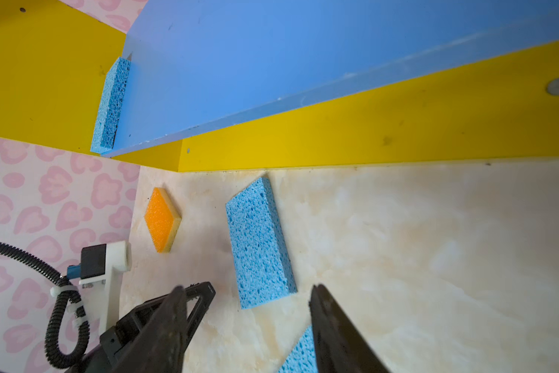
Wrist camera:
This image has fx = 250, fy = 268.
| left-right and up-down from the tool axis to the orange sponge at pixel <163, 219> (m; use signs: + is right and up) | [-0.152, -0.223] |
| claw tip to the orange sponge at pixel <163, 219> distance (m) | 0.410 |
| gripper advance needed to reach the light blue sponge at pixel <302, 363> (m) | 0.055 |
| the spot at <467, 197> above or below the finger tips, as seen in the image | above |
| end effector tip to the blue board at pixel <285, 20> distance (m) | 0.112 |
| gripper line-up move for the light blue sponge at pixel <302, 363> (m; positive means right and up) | [+0.049, -0.156] |
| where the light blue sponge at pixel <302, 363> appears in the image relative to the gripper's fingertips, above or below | below |
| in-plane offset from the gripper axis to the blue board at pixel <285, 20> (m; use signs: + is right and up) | [+0.019, +0.088] |
